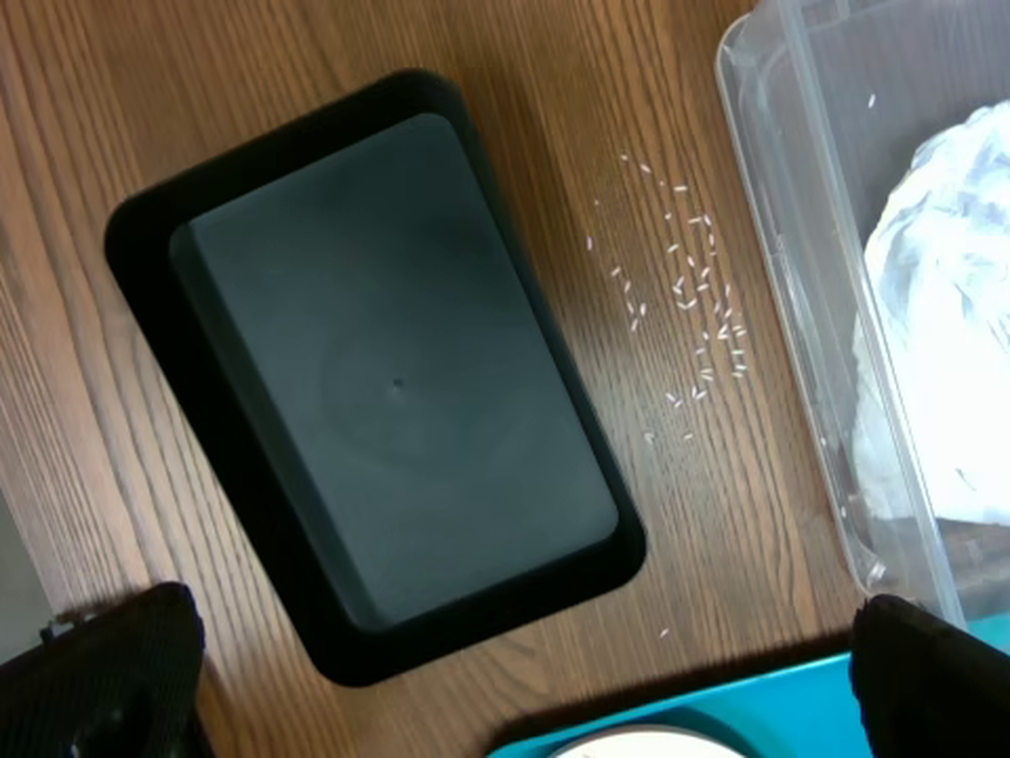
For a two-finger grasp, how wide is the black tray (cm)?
Around 19.1 cm.
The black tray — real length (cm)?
Around 28.6 cm.
